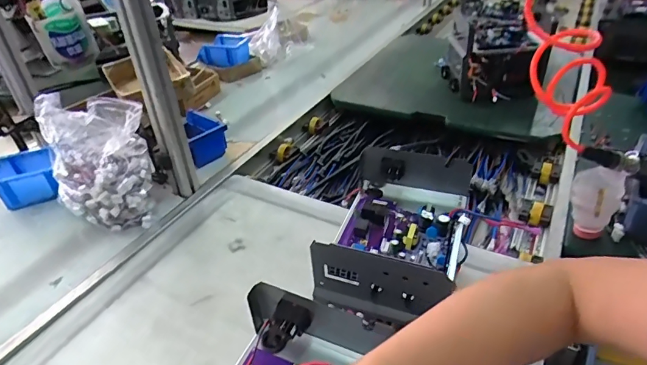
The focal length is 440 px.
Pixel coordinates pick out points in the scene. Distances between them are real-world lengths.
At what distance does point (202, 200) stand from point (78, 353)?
330 millimetres

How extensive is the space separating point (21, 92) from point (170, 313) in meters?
0.682

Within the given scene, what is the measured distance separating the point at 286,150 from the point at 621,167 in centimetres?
65.1

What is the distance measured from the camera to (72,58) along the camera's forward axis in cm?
54.9

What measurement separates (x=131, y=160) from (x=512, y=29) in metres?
0.915

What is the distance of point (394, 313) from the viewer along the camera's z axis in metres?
0.466

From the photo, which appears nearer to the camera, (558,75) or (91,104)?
(558,75)

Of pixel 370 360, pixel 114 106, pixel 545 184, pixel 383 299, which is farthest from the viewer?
pixel 545 184

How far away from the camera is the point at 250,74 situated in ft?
4.453

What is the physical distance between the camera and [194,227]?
30.13 inches

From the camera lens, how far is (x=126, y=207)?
29.59 inches

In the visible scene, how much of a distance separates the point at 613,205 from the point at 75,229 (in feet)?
2.912

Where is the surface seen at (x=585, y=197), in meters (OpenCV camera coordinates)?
(0.398, 0.023, 0.661)

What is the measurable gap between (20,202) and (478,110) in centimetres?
102.0

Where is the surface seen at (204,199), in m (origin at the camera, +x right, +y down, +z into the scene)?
(-0.226, 0.032, 0.827)

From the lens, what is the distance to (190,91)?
43.20 inches

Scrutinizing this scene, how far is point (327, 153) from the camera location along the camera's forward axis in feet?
3.521

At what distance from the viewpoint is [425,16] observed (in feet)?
5.872

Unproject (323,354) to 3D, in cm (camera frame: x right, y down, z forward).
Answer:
(0.0, 17.0, 43.2)

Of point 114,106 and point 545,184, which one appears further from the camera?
point 545,184

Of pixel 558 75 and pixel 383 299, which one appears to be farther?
pixel 558 75

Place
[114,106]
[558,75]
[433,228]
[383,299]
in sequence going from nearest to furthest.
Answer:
[383,299] → [433,228] → [558,75] → [114,106]

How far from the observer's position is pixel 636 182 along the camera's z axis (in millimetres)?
667
